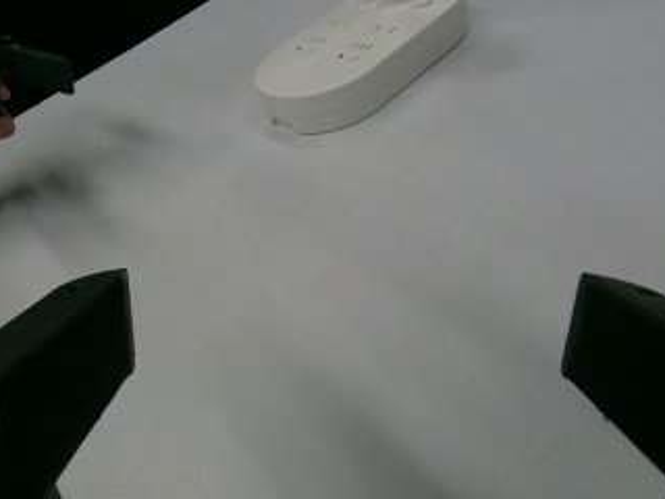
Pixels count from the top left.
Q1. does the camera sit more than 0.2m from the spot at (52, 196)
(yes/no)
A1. yes

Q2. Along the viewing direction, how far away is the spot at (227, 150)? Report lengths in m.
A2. approximately 0.323m

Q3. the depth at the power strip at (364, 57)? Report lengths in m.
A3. approximately 0.295m

